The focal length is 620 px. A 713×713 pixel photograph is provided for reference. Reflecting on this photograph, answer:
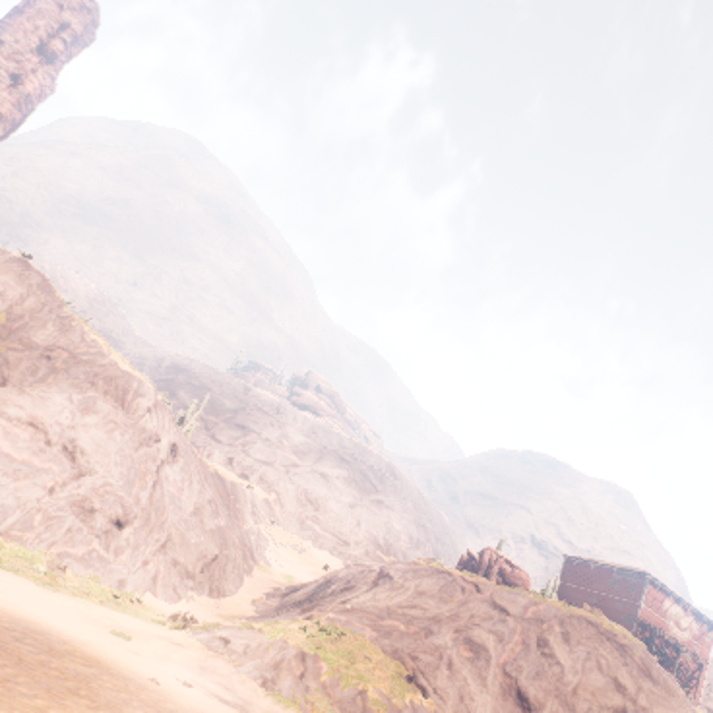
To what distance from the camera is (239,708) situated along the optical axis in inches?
754

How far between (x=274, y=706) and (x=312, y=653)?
327 cm

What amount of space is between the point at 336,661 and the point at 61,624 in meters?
9.47

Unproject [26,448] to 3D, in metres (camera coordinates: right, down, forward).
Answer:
(-14.29, 4.10, 30.64)

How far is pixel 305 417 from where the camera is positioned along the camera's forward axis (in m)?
72.5

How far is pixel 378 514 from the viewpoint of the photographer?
66.0 metres

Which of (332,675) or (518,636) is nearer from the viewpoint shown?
(332,675)

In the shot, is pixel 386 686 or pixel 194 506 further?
pixel 194 506

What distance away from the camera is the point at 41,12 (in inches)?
2507

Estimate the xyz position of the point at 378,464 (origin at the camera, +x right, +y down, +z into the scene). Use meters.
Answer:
(3.18, 12.29, 71.30)

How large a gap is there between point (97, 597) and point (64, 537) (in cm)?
350

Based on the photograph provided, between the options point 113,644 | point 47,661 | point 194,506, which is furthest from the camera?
point 194,506

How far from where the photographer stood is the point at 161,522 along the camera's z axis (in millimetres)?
34009

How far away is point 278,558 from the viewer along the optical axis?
47299 millimetres

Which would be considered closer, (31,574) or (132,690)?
(132,690)

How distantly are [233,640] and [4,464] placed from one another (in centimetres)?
1306

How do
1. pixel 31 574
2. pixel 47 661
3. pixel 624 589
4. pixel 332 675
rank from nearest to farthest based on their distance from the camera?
pixel 47 661
pixel 332 675
pixel 31 574
pixel 624 589

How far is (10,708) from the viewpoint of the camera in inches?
461

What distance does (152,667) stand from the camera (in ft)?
63.2

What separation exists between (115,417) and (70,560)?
26.3ft

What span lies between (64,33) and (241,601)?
5724 centimetres

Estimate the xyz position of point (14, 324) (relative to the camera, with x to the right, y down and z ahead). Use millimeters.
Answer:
(-18012, -1747, 37168)

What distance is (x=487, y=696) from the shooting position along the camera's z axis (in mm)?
24671
